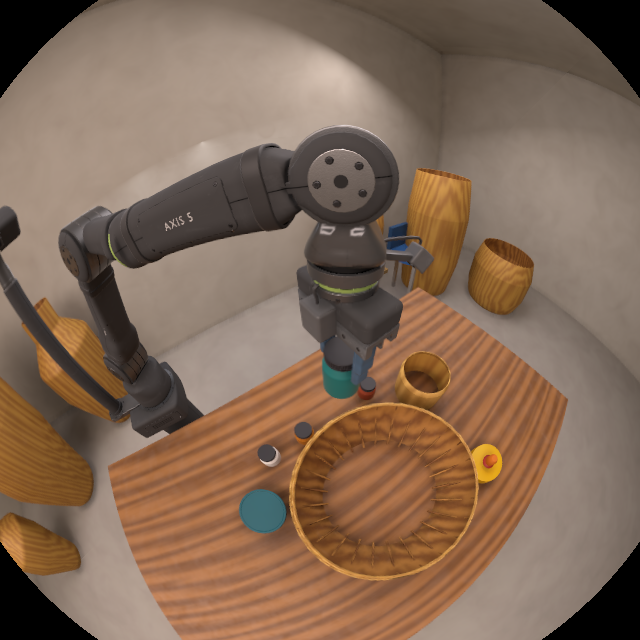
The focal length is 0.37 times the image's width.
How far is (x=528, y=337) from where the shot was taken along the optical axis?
172.5 centimetres

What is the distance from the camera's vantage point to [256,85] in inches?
41.08

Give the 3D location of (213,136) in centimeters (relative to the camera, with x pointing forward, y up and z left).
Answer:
(115.4, 126.9, 73.7)

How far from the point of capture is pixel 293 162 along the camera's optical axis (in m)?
0.126

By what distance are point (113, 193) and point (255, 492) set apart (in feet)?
5.901

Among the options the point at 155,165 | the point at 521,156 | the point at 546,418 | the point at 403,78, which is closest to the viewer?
the point at 546,418

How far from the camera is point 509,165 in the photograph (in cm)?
181.5

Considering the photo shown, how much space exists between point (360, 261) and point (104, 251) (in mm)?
299

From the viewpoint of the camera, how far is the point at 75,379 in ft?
1.302

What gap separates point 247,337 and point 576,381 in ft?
10.737

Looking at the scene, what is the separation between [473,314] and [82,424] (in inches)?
156.64

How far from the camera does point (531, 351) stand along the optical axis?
1601 millimetres

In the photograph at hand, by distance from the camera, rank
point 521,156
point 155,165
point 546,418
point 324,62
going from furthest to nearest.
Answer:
point 521,156, point 324,62, point 155,165, point 546,418

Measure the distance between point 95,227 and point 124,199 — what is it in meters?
1.470

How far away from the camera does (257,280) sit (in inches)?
83.24

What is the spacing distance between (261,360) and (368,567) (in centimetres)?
158.7

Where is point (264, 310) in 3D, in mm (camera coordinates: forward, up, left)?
(2197, 91, 530)

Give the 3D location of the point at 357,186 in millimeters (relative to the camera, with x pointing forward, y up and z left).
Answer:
(123, 79, -22)

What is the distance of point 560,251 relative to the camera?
5.740 ft

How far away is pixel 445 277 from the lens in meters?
2.039

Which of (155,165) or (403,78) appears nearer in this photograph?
(155,165)

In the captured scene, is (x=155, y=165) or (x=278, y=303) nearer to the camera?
(x=155, y=165)
